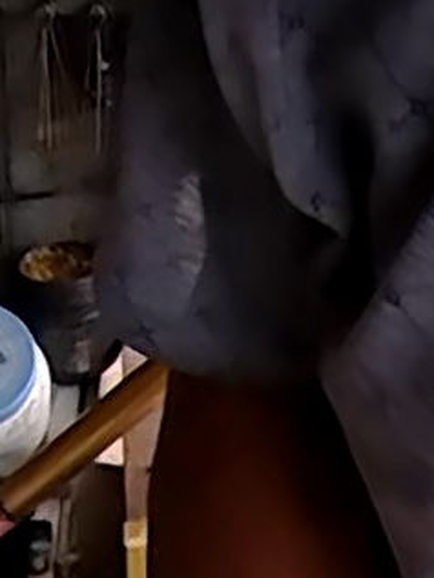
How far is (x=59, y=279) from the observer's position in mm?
1050

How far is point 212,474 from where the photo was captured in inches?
13.56

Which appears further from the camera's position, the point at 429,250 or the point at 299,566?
the point at 299,566

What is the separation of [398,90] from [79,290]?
84.6cm

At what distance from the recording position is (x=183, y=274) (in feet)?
1.119

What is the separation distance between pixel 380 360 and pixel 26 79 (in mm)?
839

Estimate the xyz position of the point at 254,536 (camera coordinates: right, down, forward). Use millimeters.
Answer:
(10, 69, 322)

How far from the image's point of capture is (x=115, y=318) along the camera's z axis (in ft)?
1.124

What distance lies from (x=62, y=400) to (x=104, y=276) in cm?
72.2

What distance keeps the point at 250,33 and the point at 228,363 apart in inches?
5.61

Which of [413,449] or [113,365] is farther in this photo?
[113,365]

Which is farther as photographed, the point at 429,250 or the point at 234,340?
the point at 234,340

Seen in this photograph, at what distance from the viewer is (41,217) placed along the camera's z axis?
109.5 cm

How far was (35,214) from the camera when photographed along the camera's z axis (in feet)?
3.584

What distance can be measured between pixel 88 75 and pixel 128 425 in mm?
323

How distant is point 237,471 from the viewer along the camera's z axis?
13.24 inches

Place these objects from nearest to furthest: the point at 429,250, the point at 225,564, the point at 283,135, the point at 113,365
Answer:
the point at 429,250, the point at 283,135, the point at 225,564, the point at 113,365

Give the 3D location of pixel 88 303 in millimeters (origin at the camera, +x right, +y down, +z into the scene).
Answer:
(-121, 14, 1035)

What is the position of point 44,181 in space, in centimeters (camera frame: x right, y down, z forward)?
(-17.1, -10.6, 107.8)

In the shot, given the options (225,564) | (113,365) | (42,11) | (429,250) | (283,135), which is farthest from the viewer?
(113,365)

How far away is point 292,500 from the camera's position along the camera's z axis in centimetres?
32.7

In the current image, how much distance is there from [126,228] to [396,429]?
0.449 feet

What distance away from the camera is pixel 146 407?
889 mm
